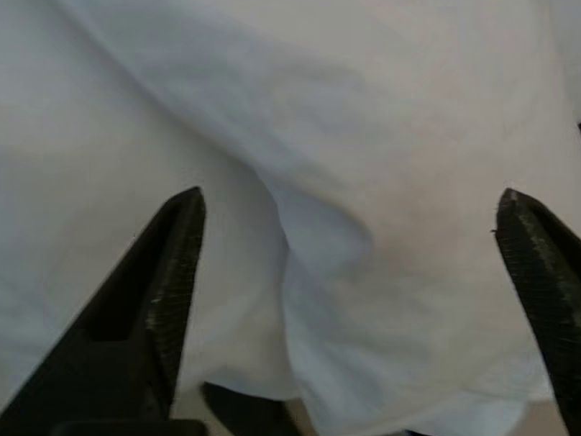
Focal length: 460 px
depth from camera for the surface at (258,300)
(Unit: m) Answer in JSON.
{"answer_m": 0.237}
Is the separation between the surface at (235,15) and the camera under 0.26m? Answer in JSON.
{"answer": true}
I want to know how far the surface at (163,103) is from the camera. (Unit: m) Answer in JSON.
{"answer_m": 0.172}
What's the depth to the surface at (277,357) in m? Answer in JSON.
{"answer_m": 0.259}
